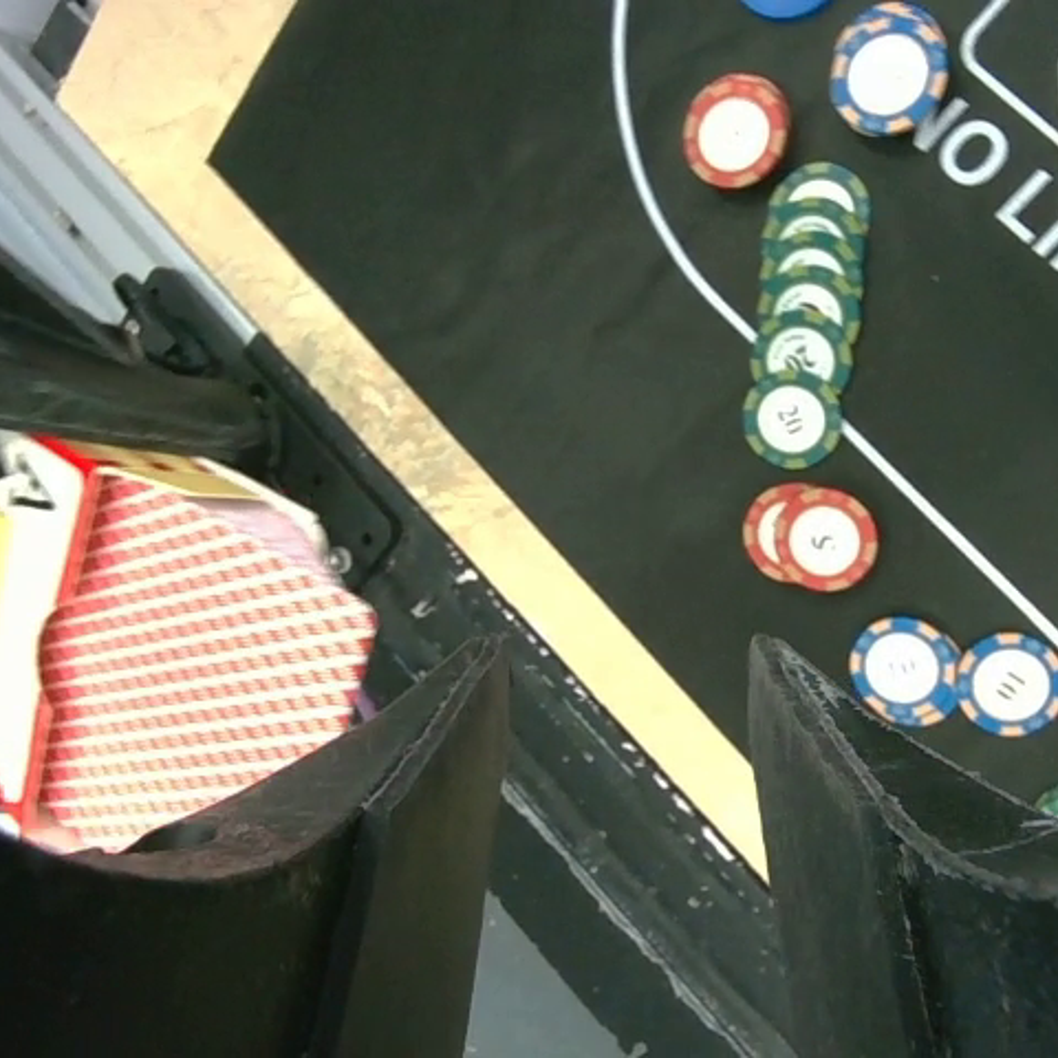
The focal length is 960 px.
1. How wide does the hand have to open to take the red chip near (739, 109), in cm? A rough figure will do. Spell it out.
Four centimetres.
